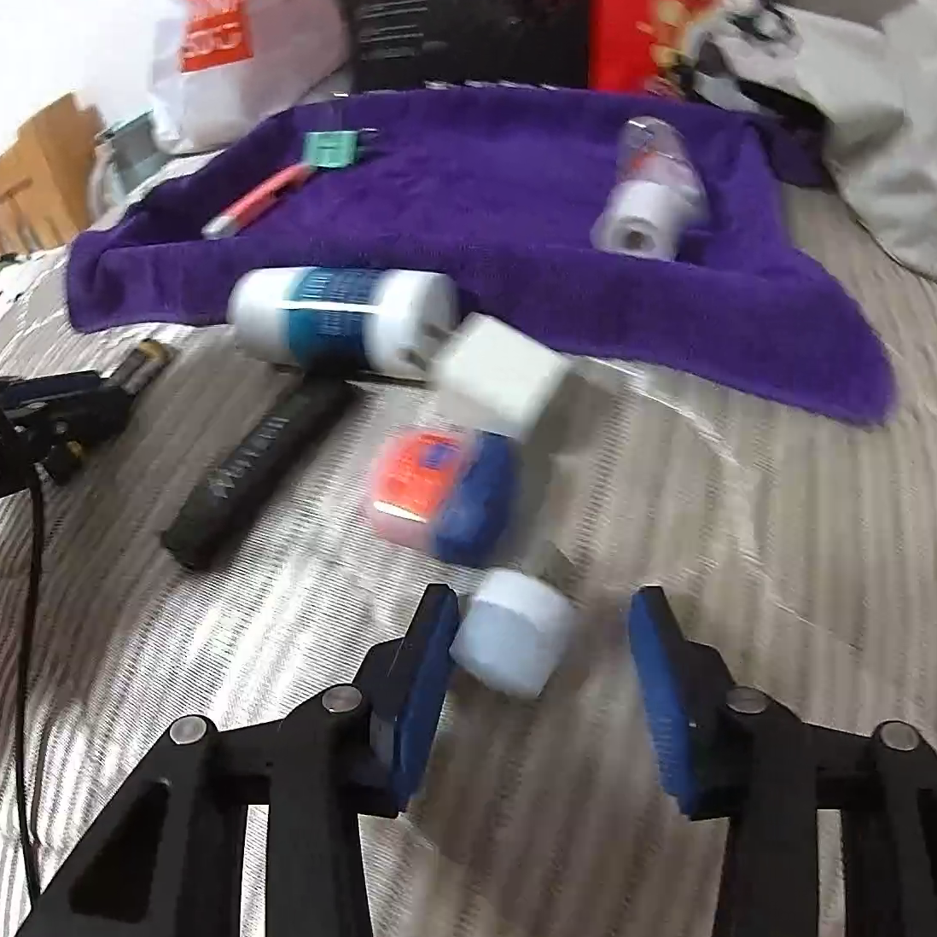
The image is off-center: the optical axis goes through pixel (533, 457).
Input: Where is the pink jar located with respect to the camera? Answer as x, y, z in centimeters, with axes x right, y up, z backward.
Output: (-3.1, -0.5, -12.6)
